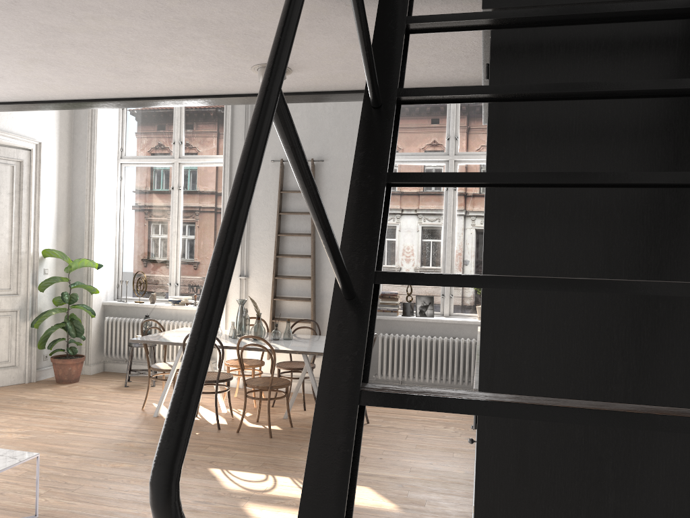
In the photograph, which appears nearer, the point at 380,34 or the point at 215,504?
the point at 380,34

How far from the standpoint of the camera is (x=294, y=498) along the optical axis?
13.3 feet

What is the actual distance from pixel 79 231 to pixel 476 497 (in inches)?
291

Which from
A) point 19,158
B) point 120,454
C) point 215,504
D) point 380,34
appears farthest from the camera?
point 19,158

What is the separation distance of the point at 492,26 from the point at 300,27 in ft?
2.81

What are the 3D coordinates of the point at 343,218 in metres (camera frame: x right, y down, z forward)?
(-0.02, -0.54, 7.05)

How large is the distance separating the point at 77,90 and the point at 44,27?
2.96ft

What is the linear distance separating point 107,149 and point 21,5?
6376 millimetres

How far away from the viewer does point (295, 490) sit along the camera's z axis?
4.18 m

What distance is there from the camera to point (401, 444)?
5.30 metres

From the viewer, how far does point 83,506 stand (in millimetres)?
3812

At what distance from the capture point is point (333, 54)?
243 cm

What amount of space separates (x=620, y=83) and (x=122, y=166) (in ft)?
26.0

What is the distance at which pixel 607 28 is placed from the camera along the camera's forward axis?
5.10 ft

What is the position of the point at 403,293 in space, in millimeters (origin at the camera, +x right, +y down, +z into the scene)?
(722, 358, 7401)

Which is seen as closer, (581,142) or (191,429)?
(191,429)

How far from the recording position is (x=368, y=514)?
3832 mm

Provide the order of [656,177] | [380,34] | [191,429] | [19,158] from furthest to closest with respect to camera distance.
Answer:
[19,158]
[380,34]
[656,177]
[191,429]

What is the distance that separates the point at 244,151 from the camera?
657mm

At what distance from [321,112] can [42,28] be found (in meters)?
5.02

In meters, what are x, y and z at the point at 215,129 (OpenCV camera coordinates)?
(-1.72, -1.80, 7.96)

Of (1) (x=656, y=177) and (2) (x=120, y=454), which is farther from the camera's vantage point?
(2) (x=120, y=454)

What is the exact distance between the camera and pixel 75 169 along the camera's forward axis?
7.87 meters
